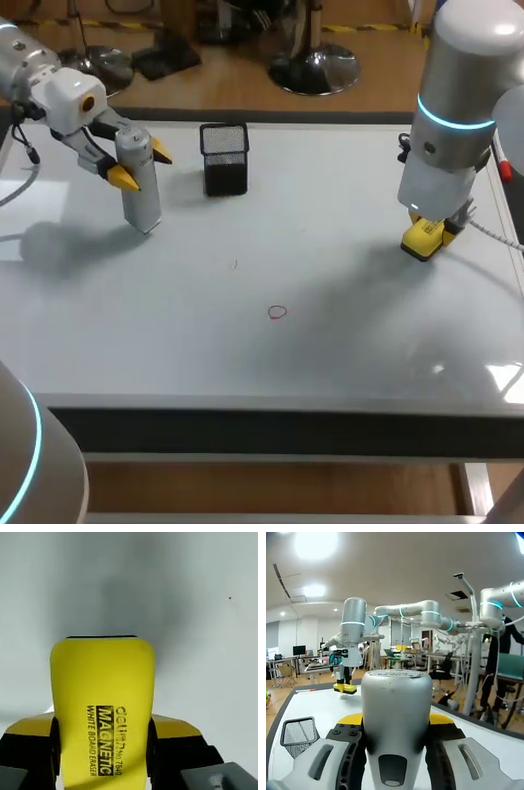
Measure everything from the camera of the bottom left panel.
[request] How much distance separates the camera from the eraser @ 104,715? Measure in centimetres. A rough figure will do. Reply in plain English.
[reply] The eraser @ 104,715 appears at a camera distance of 9 cm.
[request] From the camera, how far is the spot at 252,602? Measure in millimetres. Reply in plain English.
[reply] Looking through the camera, the spot at 252,602 is about 164 mm away.
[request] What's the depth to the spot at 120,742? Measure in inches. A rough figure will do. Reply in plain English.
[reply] The distance between the lens and the spot at 120,742 is 4 in.
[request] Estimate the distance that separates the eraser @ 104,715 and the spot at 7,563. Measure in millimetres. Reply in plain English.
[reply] From the eraser @ 104,715 to the spot at 7,563 it is 131 mm.
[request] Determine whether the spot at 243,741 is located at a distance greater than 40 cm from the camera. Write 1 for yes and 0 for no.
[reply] 0
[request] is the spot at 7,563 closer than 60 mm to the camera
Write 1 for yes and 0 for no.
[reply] 0
